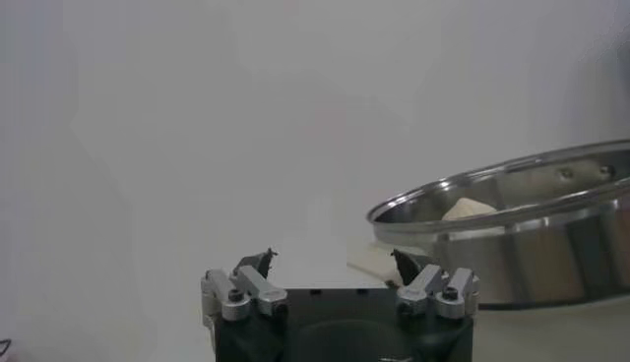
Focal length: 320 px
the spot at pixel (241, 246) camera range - 59.6 centimeters
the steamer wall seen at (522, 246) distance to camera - 21.8 centimeters
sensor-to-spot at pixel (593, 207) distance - 20.4 centimeters
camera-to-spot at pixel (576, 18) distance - 84.1 centimeters
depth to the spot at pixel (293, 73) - 62.5 centimeters
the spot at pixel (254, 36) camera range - 60.7 centimeters
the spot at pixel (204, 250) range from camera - 58.0 centimeters
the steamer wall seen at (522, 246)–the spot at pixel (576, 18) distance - 95.2 centimeters
